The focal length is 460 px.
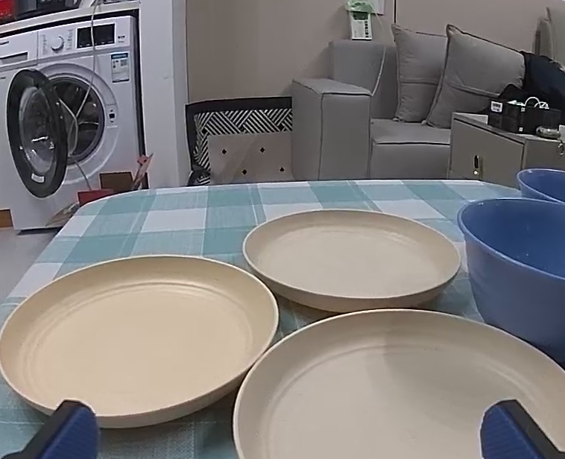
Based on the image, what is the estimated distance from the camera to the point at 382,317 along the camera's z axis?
0.985 feet

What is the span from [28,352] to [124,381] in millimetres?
78

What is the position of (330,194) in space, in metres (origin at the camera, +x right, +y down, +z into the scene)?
(0.069, -0.051, 0.653)

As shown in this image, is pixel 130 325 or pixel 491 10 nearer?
pixel 130 325

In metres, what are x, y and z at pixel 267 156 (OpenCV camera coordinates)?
(-0.079, -0.377, 2.349)

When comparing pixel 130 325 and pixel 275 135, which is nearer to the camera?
pixel 130 325

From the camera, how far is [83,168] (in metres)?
1.696

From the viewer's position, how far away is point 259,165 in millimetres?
2359

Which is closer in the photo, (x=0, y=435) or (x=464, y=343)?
(x=0, y=435)

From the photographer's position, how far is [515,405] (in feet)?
0.316

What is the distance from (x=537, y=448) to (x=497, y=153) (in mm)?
1203

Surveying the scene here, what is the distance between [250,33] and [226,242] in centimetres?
191.3

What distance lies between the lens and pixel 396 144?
5.234 feet

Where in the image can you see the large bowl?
[563, 275]

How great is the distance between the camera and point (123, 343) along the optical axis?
31.0 cm

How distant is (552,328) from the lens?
24.2 cm

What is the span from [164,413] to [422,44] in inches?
81.33

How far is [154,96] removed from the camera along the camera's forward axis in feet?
5.533
